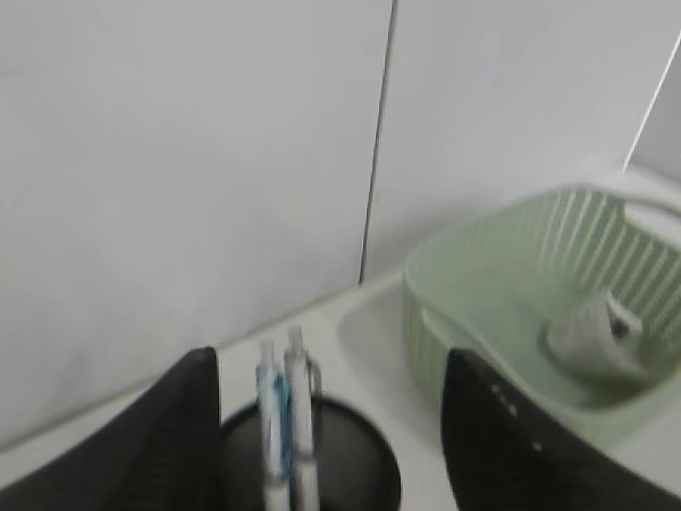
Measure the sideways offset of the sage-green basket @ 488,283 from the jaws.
Probably 12.8 cm to the right.
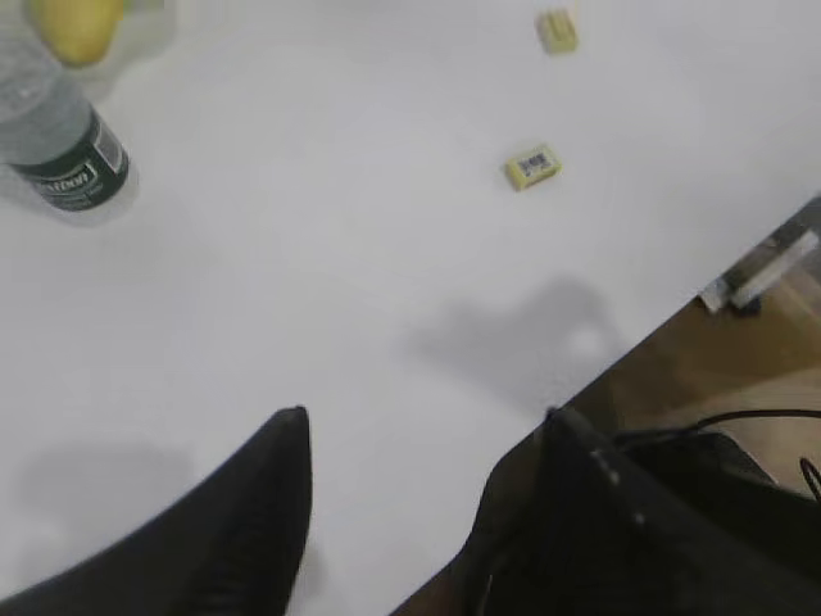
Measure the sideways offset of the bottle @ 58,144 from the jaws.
Probably 20.0 cm to the left.
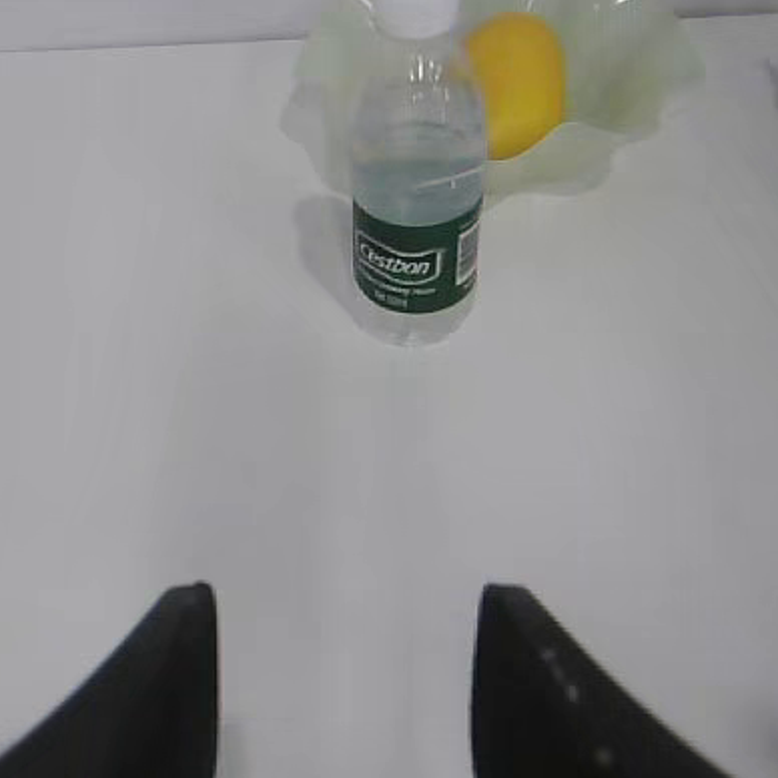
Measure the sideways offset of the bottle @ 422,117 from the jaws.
Probably 3.6 cm to the right.
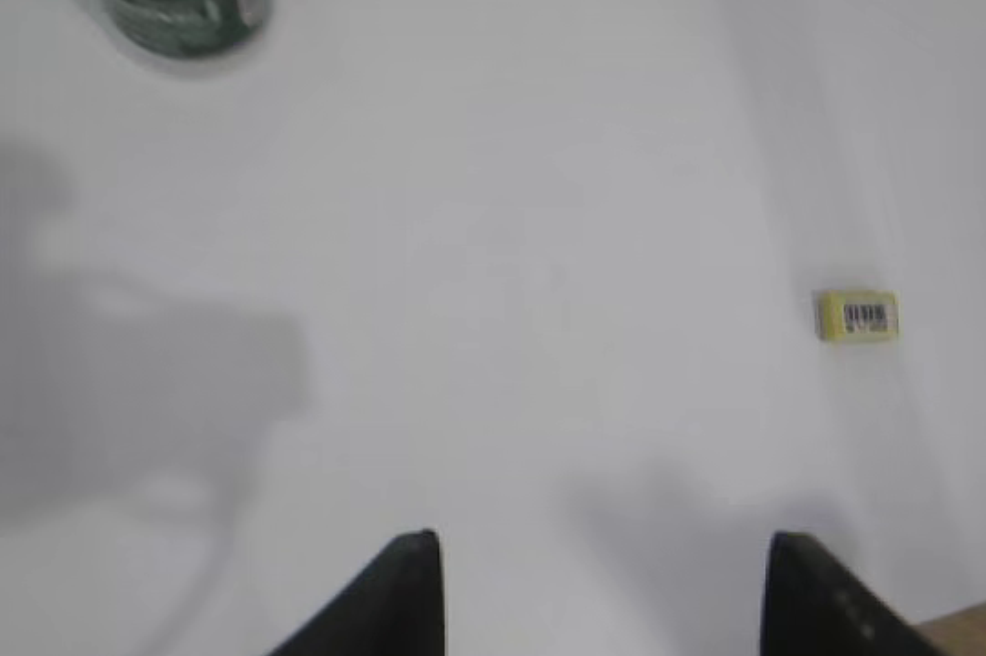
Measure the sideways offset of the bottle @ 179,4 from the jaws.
Probably 13.2 cm to the left.
